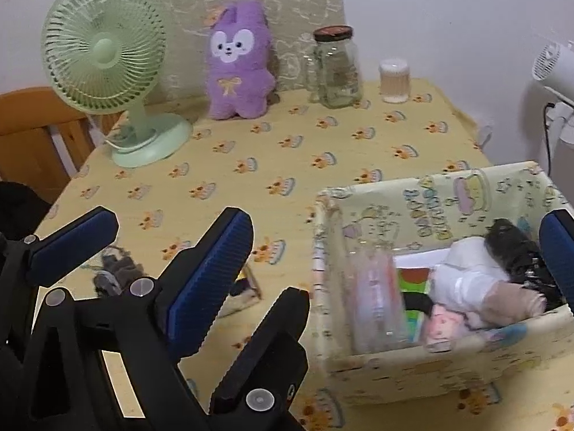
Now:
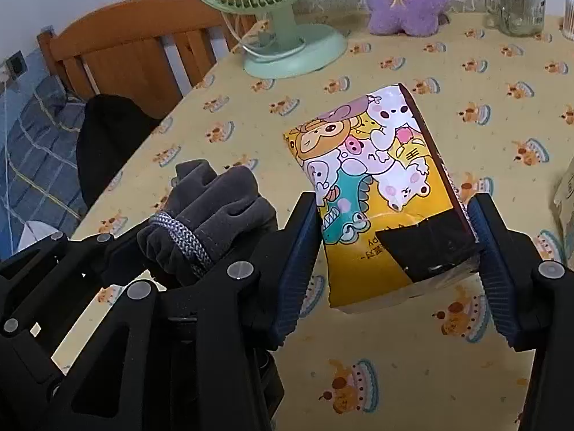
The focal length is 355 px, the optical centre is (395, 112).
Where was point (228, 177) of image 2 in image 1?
moved
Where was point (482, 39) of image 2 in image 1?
[303, 115]
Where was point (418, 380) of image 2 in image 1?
hidden
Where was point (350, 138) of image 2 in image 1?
moved
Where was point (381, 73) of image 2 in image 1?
[214, 157]
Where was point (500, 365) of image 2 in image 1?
hidden
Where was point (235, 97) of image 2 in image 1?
[103, 186]
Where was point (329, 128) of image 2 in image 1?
moved
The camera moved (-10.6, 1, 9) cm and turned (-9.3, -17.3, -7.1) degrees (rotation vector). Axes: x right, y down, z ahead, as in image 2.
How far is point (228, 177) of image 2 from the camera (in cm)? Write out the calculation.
Match in image 1: it moved, so can't triangulate
Depth by eye ~ 13.1 cm
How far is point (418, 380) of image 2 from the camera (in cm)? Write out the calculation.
Match in image 1: hidden, so can't triangulate
Depth by eye ~ 17.0 cm
